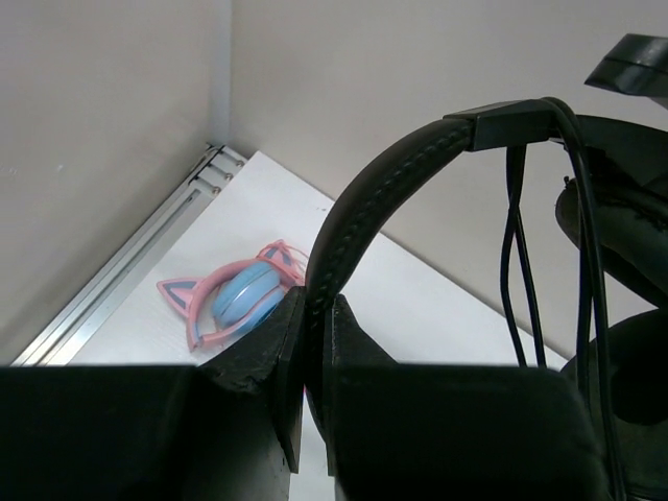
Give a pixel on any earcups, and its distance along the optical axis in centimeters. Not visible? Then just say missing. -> x=626, y=365, 17.2 centimeters
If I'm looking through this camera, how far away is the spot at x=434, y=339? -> Roughly 58.9 centimeters.
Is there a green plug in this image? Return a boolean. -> False
